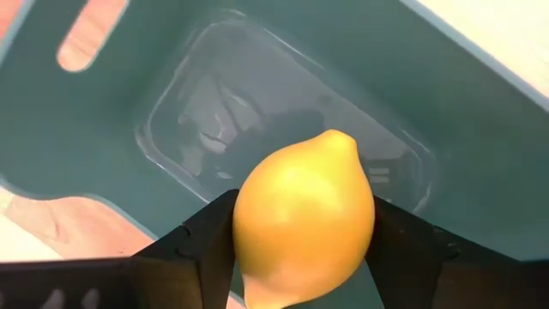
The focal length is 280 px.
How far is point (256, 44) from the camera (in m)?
0.126
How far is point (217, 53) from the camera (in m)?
0.126
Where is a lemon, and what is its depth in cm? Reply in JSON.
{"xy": [302, 215], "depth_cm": 7.8}
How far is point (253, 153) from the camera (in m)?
0.129
